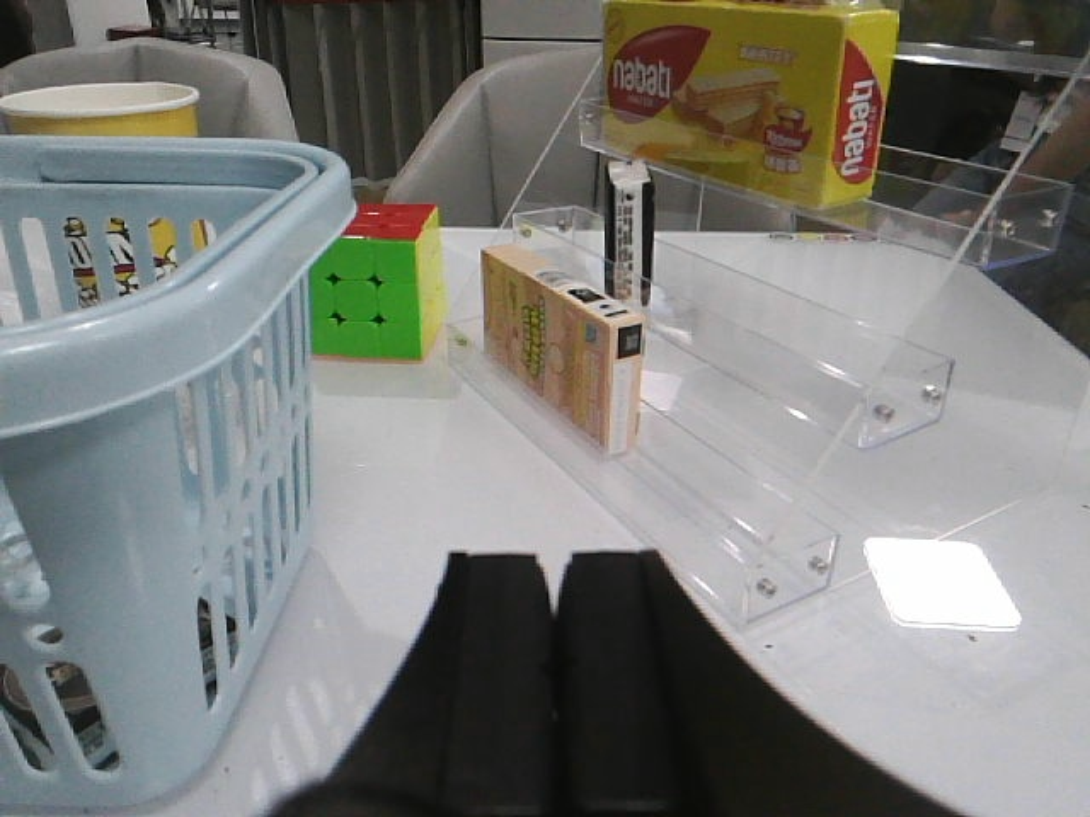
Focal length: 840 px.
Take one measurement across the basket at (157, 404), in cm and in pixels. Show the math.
Physical size ≈ 25.3 cm
Edge pixels: (177, 140), (177, 785)
Apparent size = 785 − 140 = 645 px
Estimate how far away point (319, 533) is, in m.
0.424
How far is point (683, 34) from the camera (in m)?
0.471
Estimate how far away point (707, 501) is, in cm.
45.0
